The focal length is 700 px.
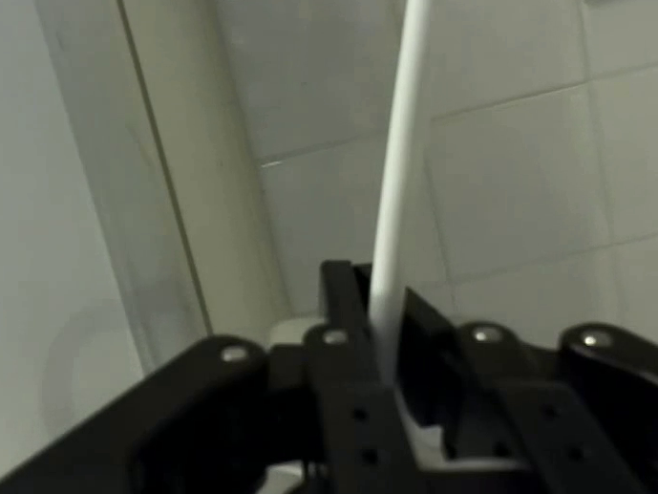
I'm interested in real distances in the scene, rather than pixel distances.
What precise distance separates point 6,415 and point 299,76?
32.1 centimetres

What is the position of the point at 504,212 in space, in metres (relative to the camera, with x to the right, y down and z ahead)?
(0.113, -0.023, 0.477)

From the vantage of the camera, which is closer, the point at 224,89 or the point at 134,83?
the point at 134,83

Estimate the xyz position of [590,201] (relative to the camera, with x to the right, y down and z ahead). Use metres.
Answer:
(0.167, -0.030, 0.480)

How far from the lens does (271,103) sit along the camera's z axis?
0.444 m

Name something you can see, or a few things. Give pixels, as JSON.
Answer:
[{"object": "hanger", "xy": [408, 88]}]

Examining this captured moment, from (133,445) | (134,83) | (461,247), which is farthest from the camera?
(461,247)

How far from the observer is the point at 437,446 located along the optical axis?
134mm

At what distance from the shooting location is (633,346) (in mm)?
126

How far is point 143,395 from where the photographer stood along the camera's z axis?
0.106 meters

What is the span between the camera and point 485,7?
1.447 feet

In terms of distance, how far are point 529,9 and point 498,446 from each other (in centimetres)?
39.7

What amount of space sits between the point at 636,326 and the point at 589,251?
6.3cm

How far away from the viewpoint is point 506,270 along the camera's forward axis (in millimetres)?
488

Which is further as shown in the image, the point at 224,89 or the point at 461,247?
the point at 461,247

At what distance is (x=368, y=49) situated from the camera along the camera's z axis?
0.441m

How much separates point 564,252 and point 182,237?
0.366 m

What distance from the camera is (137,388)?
10.8cm
